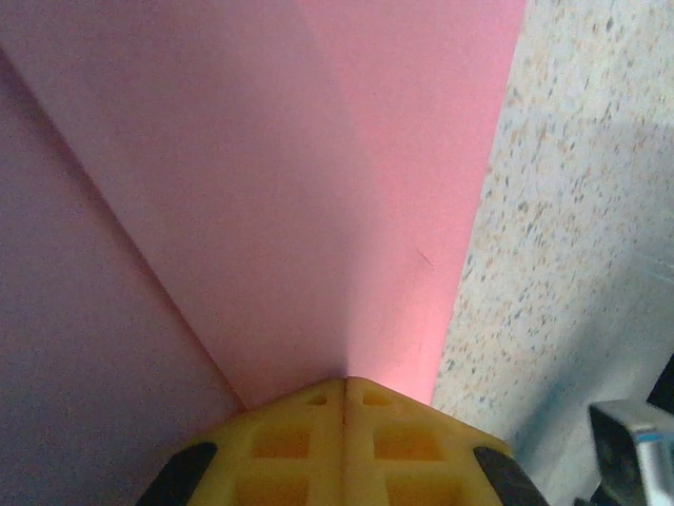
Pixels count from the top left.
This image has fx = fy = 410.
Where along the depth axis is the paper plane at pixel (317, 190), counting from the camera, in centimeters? About 6.7 centimeters.
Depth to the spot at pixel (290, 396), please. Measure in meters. The depth is 0.081 meters.
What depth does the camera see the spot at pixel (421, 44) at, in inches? 2.7 inches or so.
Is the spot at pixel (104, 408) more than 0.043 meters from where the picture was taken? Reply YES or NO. YES.
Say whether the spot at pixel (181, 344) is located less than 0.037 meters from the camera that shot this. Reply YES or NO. NO.
